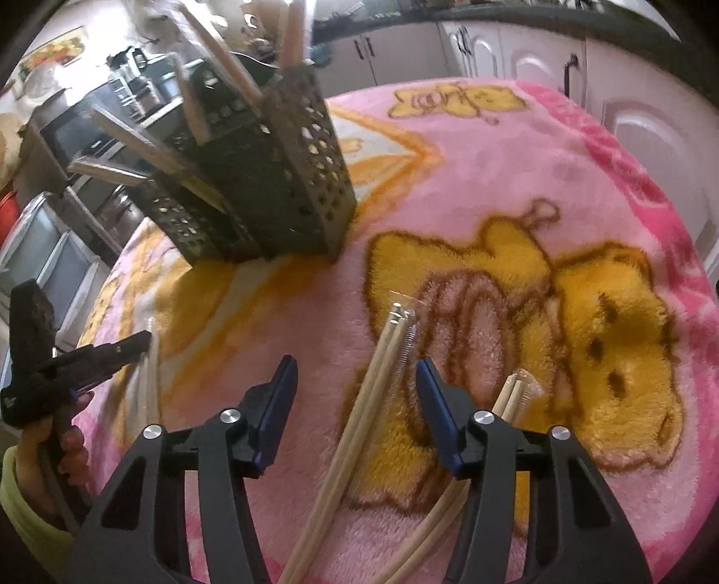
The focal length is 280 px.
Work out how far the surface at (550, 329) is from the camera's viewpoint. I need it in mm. roughly 116 millimetres
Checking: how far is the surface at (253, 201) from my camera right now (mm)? roughly 161 millimetres
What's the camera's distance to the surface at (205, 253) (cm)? roughly 22.9 centimetres
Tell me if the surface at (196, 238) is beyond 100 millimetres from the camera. yep
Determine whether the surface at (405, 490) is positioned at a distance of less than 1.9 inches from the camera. nope
